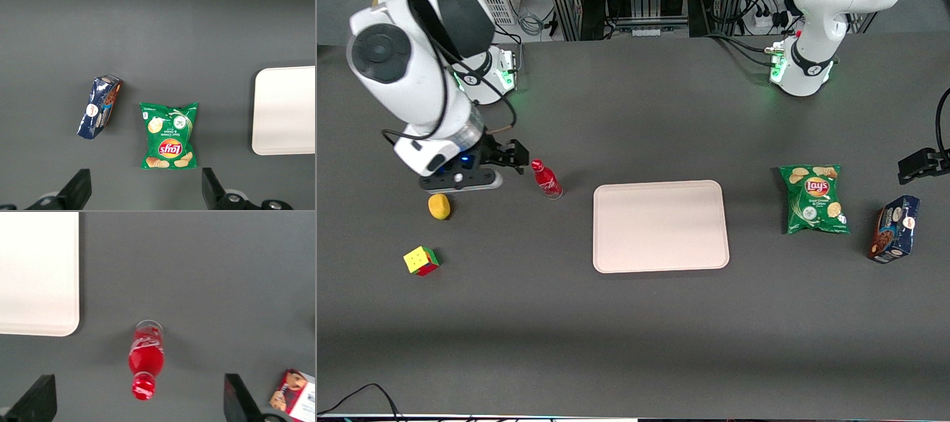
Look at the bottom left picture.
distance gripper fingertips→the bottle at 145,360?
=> Roughly 9 inches
